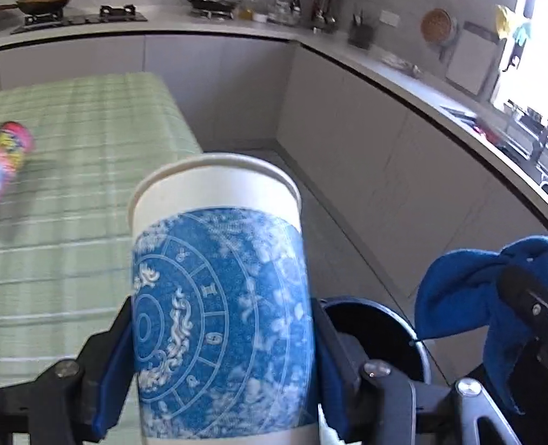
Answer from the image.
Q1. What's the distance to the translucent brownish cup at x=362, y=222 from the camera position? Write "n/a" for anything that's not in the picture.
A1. n/a

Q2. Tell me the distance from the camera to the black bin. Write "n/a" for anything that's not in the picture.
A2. ~50.7 centimeters

